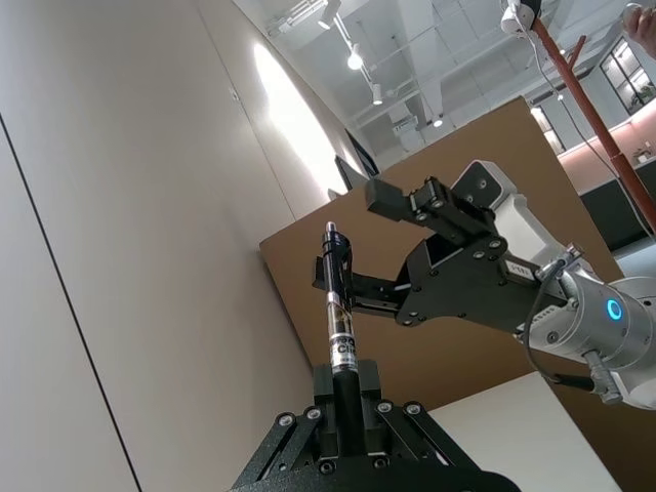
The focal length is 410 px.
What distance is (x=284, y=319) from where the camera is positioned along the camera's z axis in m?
1.01

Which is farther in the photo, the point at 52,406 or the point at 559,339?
the point at 52,406

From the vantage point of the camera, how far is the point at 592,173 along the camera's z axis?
3480mm

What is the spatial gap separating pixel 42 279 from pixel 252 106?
126.5cm

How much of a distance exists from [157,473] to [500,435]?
0.52m

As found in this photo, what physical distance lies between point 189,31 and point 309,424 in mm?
1469

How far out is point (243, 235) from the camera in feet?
3.33

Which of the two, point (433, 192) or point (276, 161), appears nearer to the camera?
point (433, 192)

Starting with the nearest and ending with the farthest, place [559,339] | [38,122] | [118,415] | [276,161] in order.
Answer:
[559,339] < [118,415] < [38,122] < [276,161]

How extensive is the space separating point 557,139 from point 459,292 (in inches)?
205.35

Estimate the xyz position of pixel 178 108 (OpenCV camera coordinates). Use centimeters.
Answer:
(-37.8, -33.1, 100.8)

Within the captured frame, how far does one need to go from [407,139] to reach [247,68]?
3392 mm

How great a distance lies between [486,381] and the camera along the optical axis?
836mm

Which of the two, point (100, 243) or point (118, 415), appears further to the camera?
point (100, 243)

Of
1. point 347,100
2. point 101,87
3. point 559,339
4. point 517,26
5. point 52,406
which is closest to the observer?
point 559,339

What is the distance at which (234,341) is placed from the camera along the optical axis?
0.79 m

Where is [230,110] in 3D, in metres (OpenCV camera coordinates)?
(-0.327, -0.426, 1.323)

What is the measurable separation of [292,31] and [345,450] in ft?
12.35

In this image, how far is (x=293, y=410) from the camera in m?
0.86

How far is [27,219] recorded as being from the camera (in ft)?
1.67

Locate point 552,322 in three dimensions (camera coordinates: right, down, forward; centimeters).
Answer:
(14.0, 5.2, 25.2)

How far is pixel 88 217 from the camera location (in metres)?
0.60

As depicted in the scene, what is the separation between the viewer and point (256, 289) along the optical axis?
0.95m
